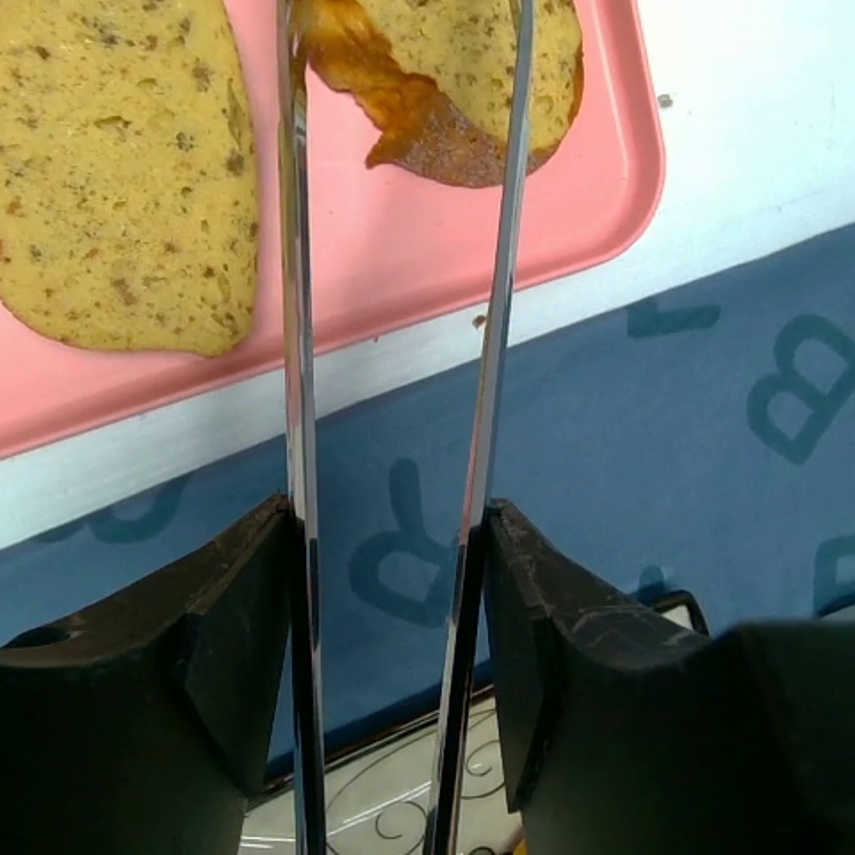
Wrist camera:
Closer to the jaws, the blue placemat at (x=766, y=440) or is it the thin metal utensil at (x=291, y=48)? The thin metal utensil.
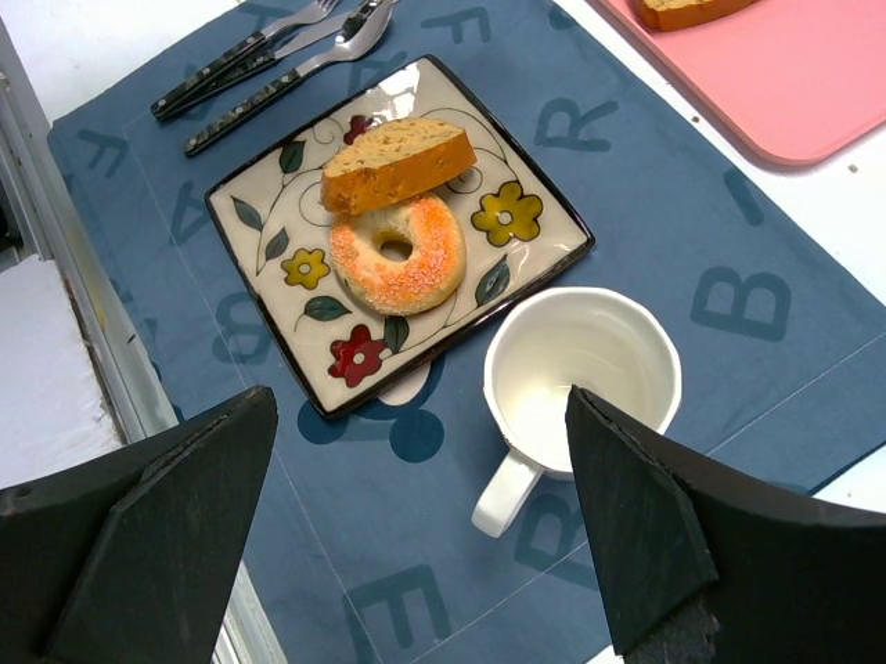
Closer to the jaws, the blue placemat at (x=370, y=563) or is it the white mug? The white mug.
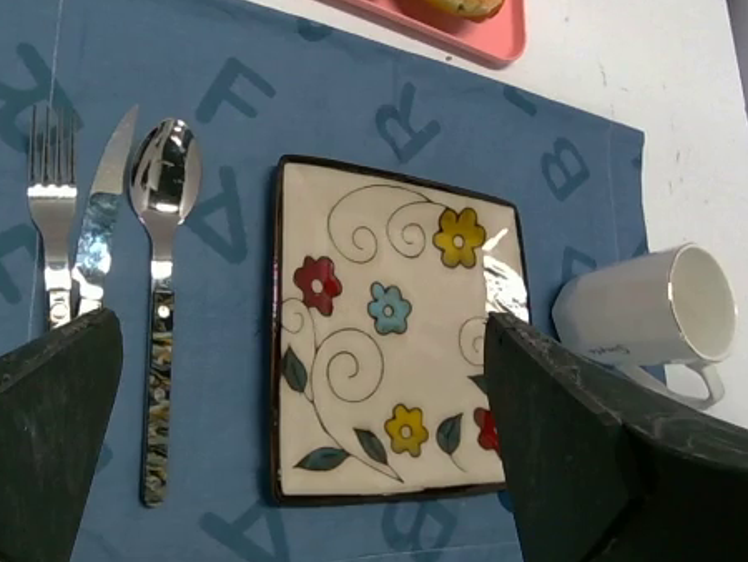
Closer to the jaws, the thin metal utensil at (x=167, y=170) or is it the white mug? The thin metal utensil.
